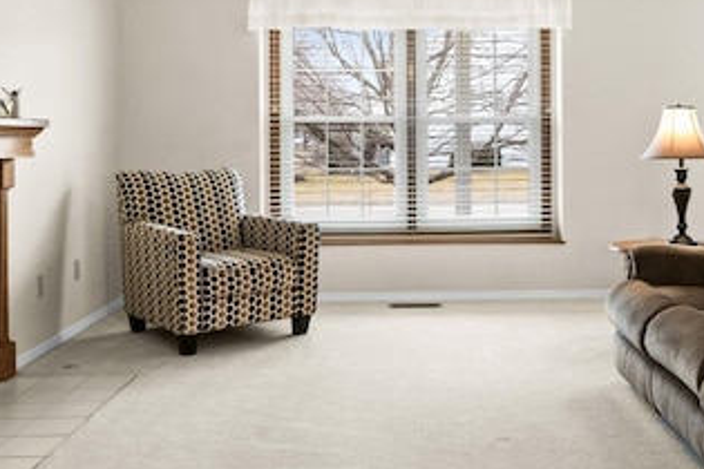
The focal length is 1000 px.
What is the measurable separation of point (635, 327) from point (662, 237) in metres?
3.06

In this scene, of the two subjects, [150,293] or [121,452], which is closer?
[121,452]

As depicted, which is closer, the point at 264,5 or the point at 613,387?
the point at 613,387

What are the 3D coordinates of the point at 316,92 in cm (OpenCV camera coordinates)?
(-24, -98, 691)

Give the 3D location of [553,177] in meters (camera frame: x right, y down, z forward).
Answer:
(1.40, -0.40, 6.86)

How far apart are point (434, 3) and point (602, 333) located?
2.53 meters

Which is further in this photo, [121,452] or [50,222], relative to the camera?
[50,222]

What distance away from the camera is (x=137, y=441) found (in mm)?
3710

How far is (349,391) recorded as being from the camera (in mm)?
4324

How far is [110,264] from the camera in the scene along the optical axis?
663 cm

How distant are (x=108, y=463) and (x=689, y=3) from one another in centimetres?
498

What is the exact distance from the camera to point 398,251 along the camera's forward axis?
6.79 m

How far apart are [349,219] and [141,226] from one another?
5.85 feet

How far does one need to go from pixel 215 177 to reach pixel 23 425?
8.00 feet

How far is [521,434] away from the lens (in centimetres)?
362

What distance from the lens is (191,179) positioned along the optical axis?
6.00 m

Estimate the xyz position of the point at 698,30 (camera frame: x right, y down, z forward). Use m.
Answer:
(2.36, -1.39, 6.58)

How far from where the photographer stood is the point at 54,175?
18.3ft

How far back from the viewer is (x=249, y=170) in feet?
22.3

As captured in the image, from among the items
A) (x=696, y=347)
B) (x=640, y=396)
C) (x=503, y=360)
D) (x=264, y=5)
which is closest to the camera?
(x=696, y=347)

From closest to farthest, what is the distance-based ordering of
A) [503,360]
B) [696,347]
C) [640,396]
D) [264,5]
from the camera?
[696,347], [640,396], [503,360], [264,5]

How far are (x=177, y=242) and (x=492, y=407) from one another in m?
1.94

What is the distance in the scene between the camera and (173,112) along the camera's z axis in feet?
22.2
